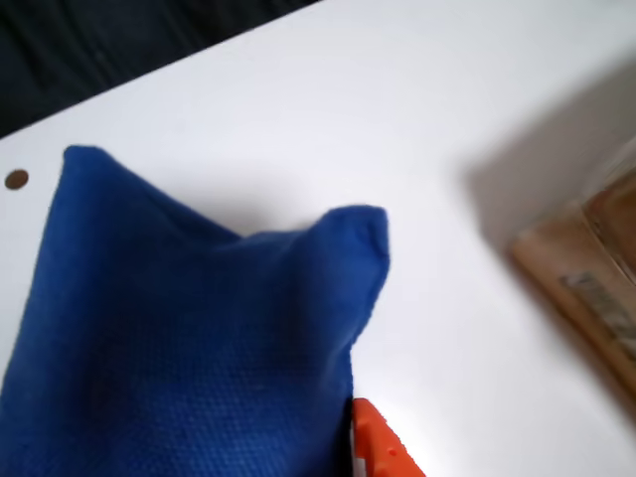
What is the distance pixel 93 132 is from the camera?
0.442 feet

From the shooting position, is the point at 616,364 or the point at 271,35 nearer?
the point at 616,364

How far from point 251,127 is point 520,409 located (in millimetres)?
135

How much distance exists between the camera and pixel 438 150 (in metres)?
0.133

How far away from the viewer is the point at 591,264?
90 mm

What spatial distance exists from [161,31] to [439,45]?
0.507ft

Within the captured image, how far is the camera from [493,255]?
0.122 metres

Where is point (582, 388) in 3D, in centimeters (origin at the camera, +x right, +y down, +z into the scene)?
(8.7, 4.7, 11.2)

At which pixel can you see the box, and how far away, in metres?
(586, 269), 0.092 metres

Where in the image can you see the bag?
(200, 339)

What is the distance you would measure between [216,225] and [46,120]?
0.086m

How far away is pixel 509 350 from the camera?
0.114 m

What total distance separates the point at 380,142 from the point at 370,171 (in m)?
0.013

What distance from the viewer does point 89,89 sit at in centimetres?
18.4

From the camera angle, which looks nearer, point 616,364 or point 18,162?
point 616,364

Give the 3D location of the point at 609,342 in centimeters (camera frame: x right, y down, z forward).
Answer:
(8.7, 2.9, 10.0)

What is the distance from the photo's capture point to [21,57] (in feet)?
0.576

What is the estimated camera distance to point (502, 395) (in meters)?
0.110
